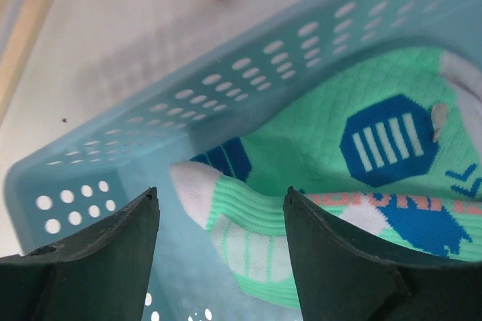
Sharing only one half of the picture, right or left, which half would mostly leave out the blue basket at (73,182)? right
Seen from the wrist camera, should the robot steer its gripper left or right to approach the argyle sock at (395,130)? right
